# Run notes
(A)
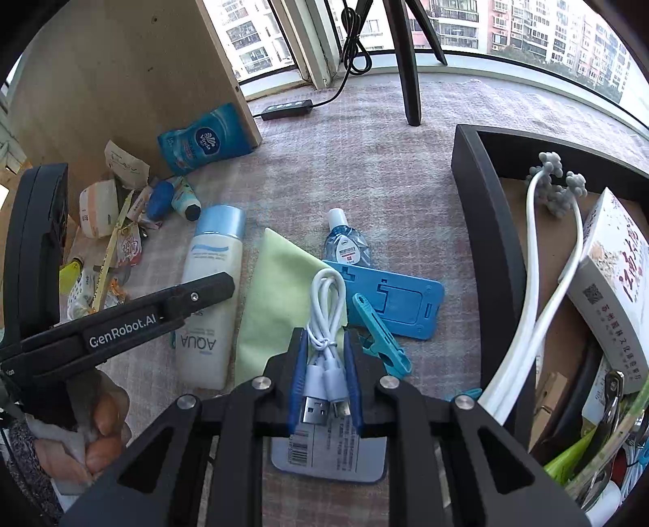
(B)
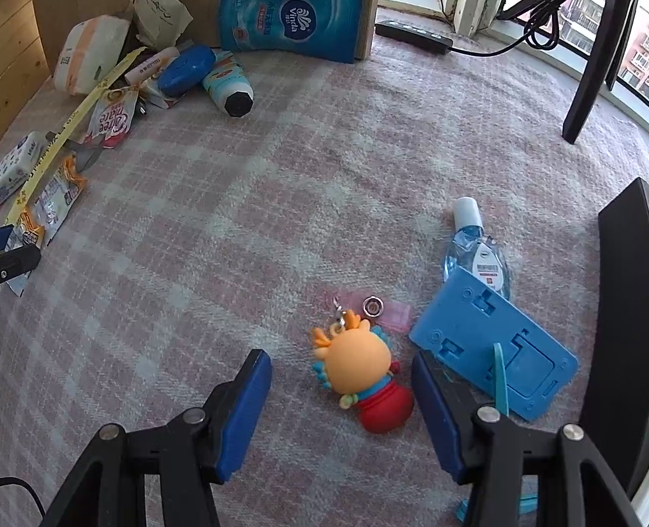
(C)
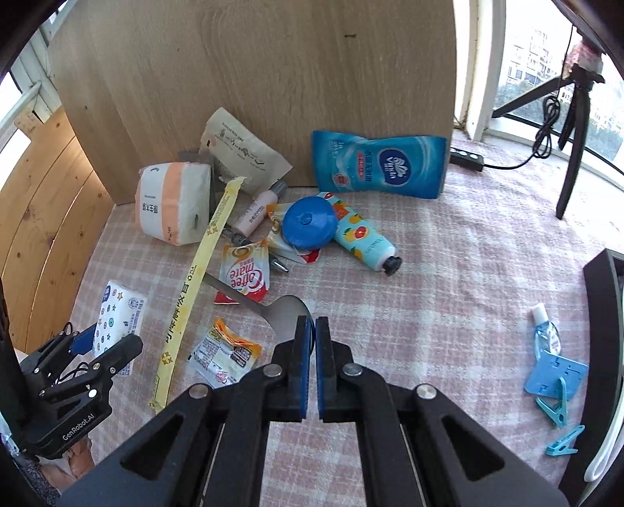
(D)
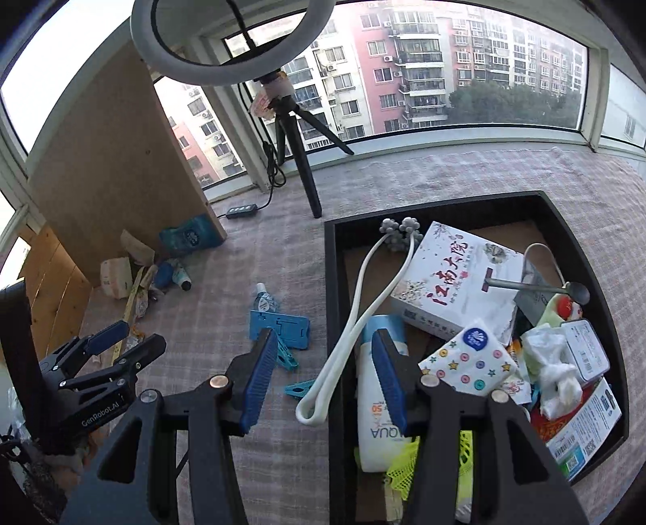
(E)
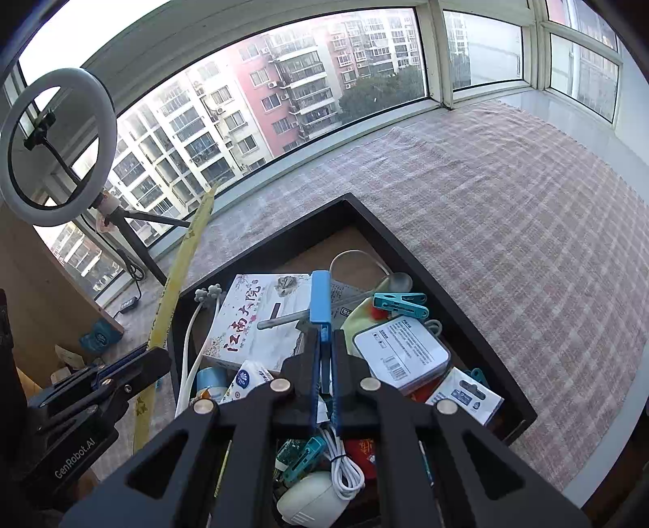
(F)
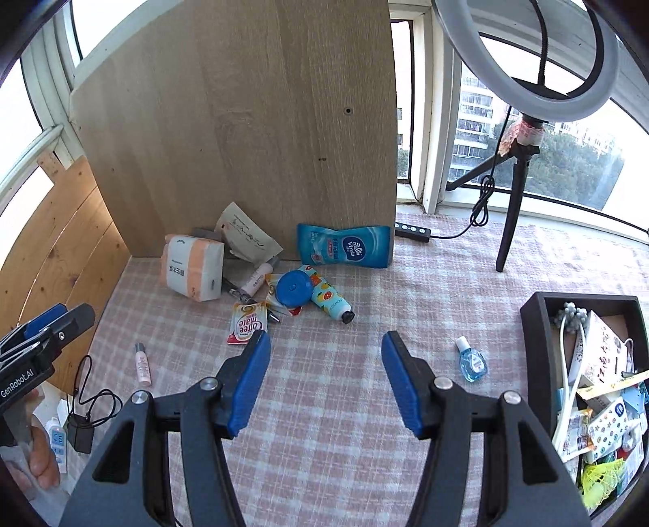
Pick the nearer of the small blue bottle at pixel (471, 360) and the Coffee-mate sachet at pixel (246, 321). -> the small blue bottle
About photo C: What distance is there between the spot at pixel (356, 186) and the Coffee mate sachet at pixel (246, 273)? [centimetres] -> 13.7 centimeters
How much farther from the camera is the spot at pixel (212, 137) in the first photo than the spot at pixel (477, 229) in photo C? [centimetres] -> 3.9 centimeters
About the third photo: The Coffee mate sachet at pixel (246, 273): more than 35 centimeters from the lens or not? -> no
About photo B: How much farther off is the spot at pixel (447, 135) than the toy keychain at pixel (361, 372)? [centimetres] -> 6.2 centimeters
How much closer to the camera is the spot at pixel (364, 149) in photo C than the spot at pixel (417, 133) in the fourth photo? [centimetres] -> 22.0 centimeters
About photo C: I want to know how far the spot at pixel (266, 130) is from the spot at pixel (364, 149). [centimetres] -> 9.7 centimeters
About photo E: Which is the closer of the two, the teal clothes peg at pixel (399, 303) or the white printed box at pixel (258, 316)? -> the teal clothes peg
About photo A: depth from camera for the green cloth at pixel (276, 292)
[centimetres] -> 14.4 centimeters
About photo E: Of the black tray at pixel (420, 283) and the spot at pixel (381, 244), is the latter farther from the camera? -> yes
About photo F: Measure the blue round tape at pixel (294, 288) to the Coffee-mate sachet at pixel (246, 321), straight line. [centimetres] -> 7.9 centimeters
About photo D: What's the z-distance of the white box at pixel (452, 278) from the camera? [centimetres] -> 21.3 centimeters
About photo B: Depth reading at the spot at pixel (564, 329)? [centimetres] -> 12.0 centimeters
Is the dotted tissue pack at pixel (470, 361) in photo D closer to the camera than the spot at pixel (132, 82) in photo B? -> yes
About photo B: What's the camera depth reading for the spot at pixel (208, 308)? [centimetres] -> 13.4 centimeters
